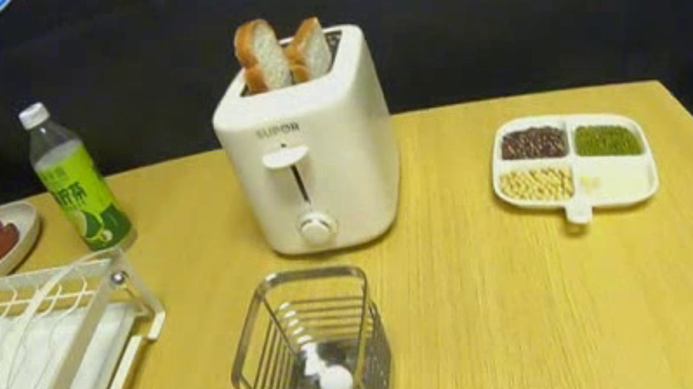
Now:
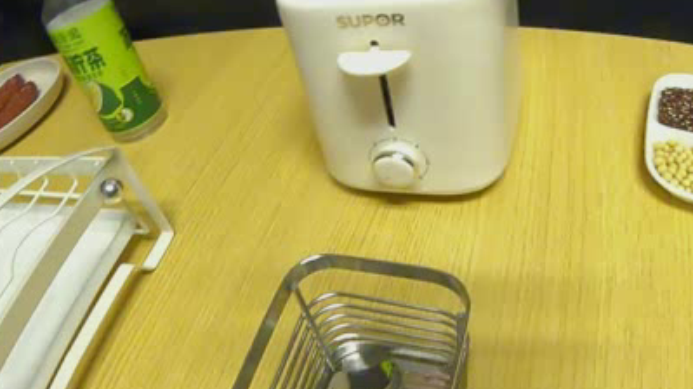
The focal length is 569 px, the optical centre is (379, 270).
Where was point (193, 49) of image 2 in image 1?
[151, 177]
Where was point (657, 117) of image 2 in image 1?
[501, 156]
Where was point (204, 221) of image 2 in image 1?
[186, 300]
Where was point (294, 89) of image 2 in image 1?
[235, 193]
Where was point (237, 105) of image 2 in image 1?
[193, 214]
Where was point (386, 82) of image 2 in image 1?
[297, 171]
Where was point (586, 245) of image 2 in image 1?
[461, 256]
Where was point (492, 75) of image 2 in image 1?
[370, 149]
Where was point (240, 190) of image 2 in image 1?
[208, 273]
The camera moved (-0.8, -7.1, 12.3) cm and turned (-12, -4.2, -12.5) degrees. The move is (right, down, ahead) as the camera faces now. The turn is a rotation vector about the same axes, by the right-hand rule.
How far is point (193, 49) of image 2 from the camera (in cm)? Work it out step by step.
Same point in image 1: (151, 177)
Lens distortion: too large to triangulate
Estimated depth ~ 57.7 cm
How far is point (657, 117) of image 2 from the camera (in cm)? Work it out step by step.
Same point in image 1: (501, 156)
Lens distortion: too large to triangulate
Estimated depth ~ 35.1 cm
